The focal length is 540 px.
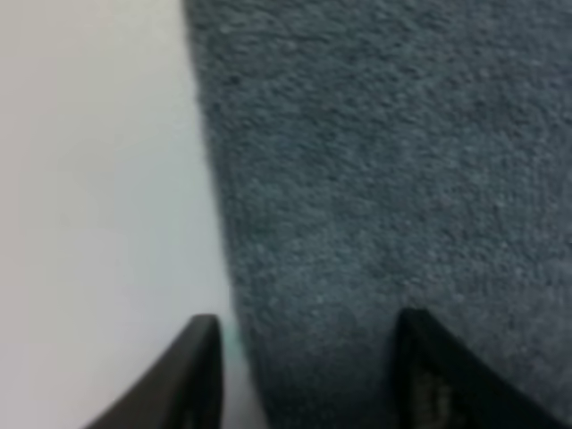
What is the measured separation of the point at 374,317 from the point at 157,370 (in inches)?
1.91

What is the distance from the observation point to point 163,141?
10.7 centimetres

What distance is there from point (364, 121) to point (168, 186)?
0.134 feet

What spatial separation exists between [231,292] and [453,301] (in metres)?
0.047

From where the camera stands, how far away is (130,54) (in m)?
0.103

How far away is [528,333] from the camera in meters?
0.117

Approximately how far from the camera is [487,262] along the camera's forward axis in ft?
0.370

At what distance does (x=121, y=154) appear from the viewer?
0.108 meters

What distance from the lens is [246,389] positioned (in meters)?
0.121

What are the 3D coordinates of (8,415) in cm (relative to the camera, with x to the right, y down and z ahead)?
(-6.1, 4.3, 11.9)

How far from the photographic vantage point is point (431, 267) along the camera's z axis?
11.2cm

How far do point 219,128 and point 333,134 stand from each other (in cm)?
2.2

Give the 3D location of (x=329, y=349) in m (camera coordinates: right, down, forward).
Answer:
(0.009, 0.029, 0.116)

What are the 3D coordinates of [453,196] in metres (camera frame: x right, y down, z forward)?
(0.033, -0.004, 0.109)

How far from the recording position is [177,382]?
0.258ft

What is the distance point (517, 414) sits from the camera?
70 mm

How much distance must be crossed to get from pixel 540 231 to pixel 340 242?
1.61 inches

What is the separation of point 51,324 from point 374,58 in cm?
8.5
